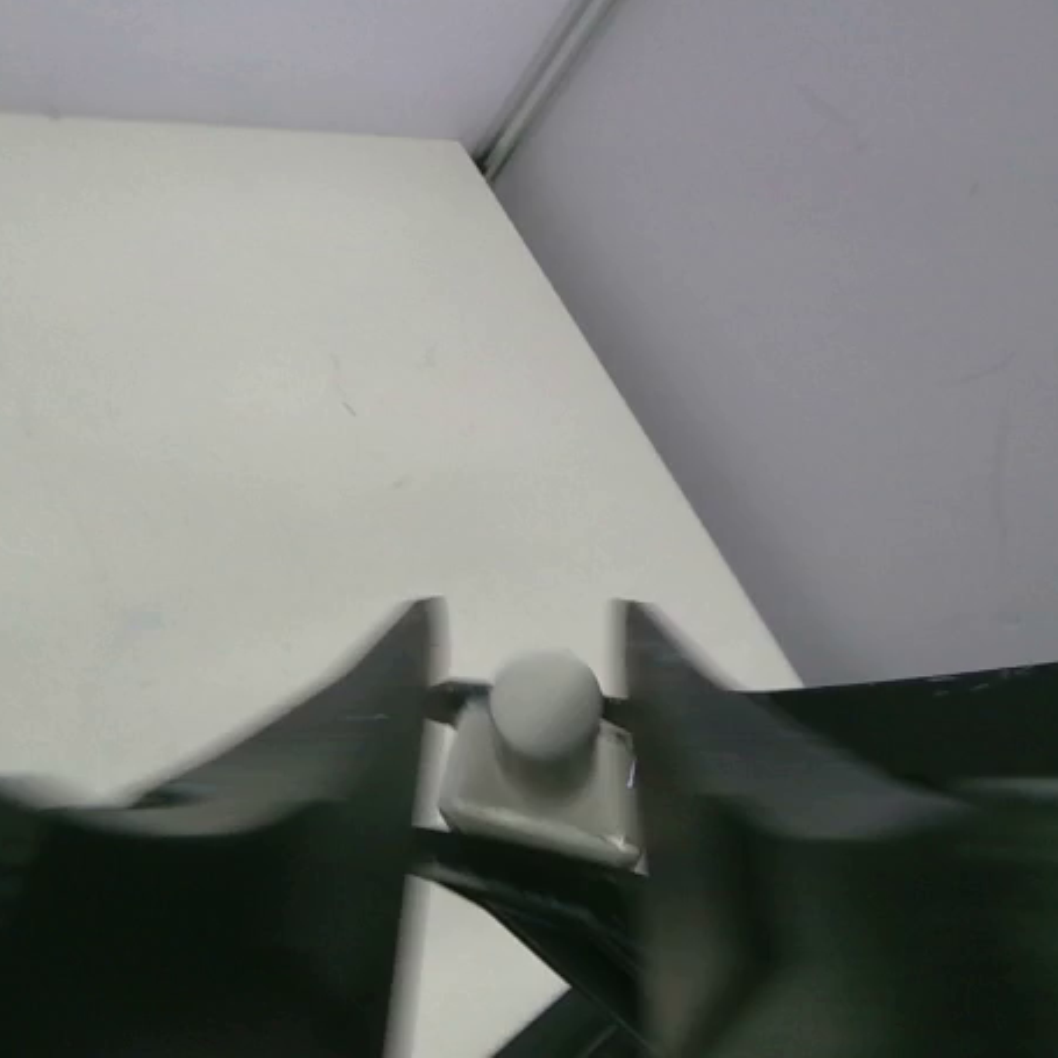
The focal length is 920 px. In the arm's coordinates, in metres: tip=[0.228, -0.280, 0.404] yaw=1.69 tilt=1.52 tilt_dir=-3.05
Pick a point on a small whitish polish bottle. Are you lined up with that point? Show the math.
Small whitish polish bottle: pixel (540, 773)
Spot straight below the gripper: (91, 974)
Gap right in the image ≈ 0.008 m
Gap up in the image ≈ -0.022 m (measured parallel to the ground, though from here the point appears above the landing spot)
Image right, in the arm's axes = (cos(yaw), sin(yaw)) = (cos(1.69), sin(1.69)) = (-0.119, 0.993)
Image up, in the arm's axes = (-sin(yaw), cos(yaw)) = (-0.993, -0.119)
Move = gap right × image right + gap up × image up = 0.008 × (-0.119, 0.993) + (-0.022) × (-0.993, -0.119) = (0.021, 0.011) m
New position = tip + move = (0.228, -0.280) + (0.021, 0.011) = (0.249, -0.269) m
Length of the move = √(0.021² + 0.011²) = 0.024 m
Lined up (within 0.02 m)? 0.024 ≥ 0.02, so no
